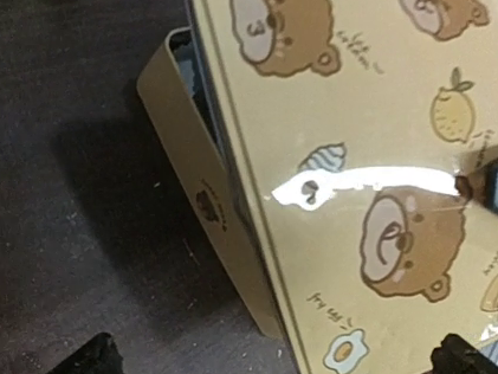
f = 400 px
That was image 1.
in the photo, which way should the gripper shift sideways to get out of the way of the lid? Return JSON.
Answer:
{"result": "left"}
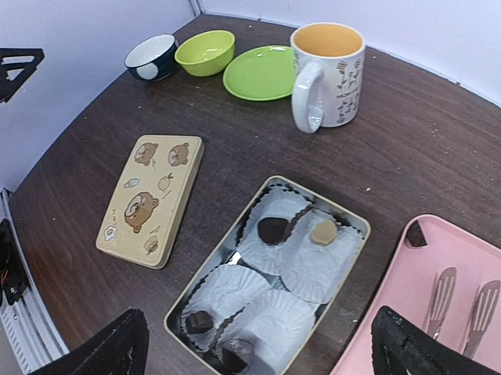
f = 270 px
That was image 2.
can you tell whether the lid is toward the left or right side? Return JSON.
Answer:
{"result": "left"}
